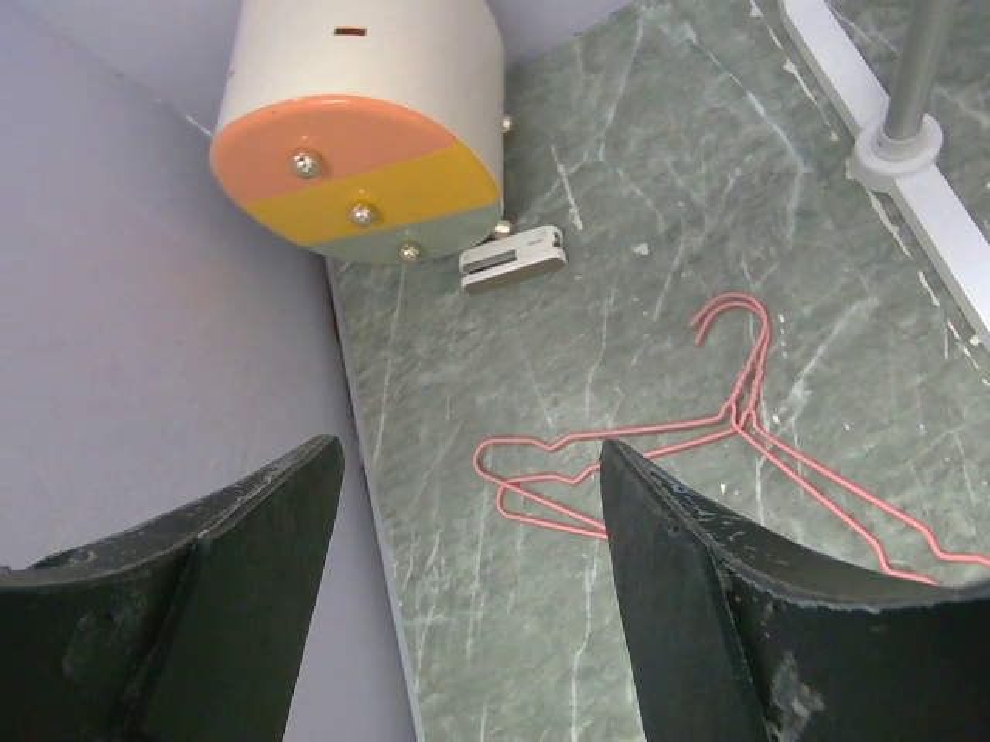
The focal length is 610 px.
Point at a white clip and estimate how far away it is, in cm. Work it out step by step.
Pixel: (497, 263)
Opposite edges: (462, 273), (562, 244)
Span in the image = √((562 - 462)² + (273 - 244)²) = 104 px
True span ≈ 10.2 cm
Depth = focal length × true span / span in the image = 610 × 10.2 / 104 = 59.8 cm
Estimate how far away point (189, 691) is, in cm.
8.3
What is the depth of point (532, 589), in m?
0.52
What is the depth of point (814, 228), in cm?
49.4
